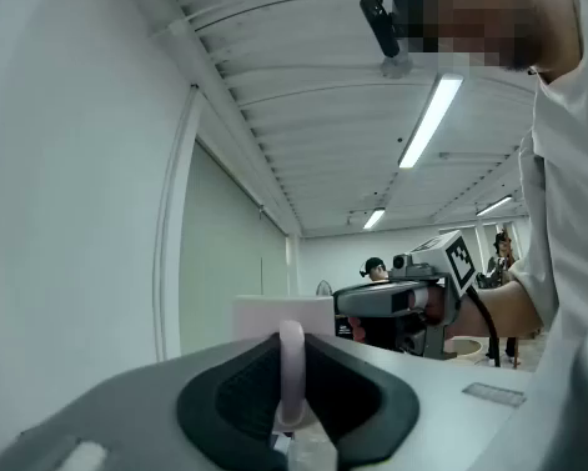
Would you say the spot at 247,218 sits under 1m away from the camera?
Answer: nope
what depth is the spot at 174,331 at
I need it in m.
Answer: 0.70
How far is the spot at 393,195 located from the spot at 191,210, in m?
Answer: 3.14
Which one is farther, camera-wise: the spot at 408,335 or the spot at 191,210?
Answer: spot at 191,210
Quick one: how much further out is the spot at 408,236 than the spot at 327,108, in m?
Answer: 3.19
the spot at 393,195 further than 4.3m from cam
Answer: nope
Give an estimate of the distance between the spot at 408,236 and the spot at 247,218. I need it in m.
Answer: 4.45
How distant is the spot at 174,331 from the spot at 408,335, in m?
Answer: 0.91
